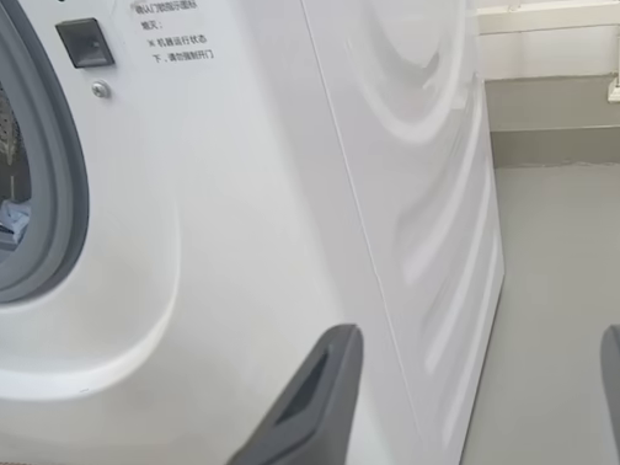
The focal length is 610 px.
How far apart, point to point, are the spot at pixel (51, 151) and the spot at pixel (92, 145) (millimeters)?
27 millimeters
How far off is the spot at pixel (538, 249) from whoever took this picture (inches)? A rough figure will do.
32 inches
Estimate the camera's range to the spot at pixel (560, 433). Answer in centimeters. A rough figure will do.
55 centimeters
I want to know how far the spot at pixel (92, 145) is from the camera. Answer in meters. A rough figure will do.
0.35 meters
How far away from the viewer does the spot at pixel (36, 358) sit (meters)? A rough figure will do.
0.50 meters
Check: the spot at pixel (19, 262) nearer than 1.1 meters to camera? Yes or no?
yes
